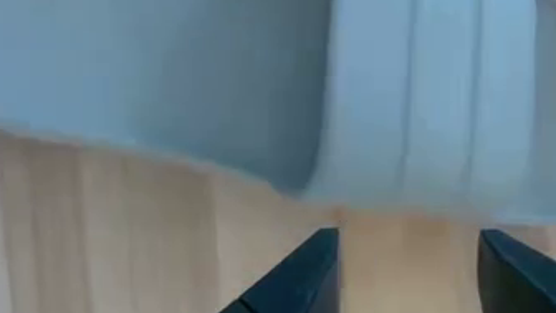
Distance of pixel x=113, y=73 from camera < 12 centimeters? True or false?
False

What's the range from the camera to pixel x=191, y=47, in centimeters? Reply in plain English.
Pixel x=191, y=47 sits 19.0 centimeters from the camera.

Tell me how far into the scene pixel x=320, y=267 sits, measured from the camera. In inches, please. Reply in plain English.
Pixel x=320, y=267 sits 3.4 inches from the camera.

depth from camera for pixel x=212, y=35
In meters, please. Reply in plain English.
The camera sees pixel x=212, y=35 at a depth of 0.190 meters.

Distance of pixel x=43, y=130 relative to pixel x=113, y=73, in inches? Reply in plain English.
A string stretched from pixel x=113, y=73 to pixel x=43, y=130 would measure 1.2 inches.

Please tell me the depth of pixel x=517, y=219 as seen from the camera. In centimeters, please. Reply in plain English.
The z-distance from the camera to pixel x=517, y=219 is 19.6 centimeters.

